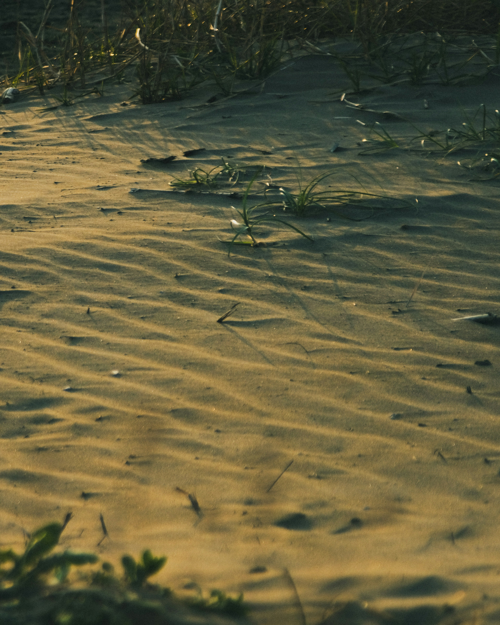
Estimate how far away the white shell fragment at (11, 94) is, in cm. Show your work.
Endpoints: (1, 95), (19, 95)
Physical span ≈ 5.6 cm
Span in the image = 19 - 1 = 18 px
Focal length ≈ 1980 px
Depth = focal length × physical span / span in the image = 1980 × 5.6 / 18 = 616.0 cm
